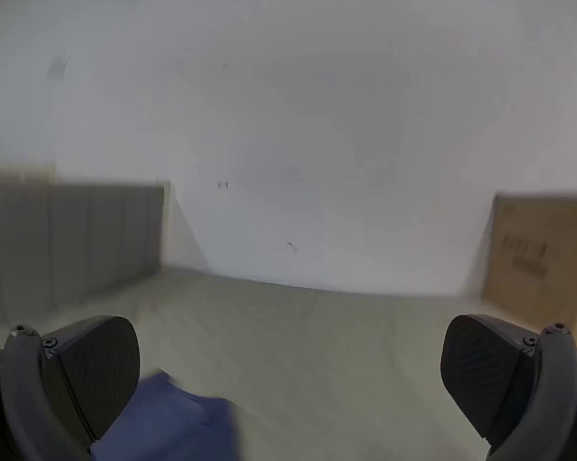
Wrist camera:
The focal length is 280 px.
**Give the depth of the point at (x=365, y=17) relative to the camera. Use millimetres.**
1009 mm

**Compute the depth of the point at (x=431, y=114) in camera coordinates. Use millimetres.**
1033 mm

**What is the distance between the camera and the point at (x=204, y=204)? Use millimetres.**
1200 mm

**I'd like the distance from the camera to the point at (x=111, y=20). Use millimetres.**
1169 mm

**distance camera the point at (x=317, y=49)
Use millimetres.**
1060 mm

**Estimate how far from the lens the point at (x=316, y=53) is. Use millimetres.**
1063 mm

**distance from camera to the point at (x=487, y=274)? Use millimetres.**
1080 mm

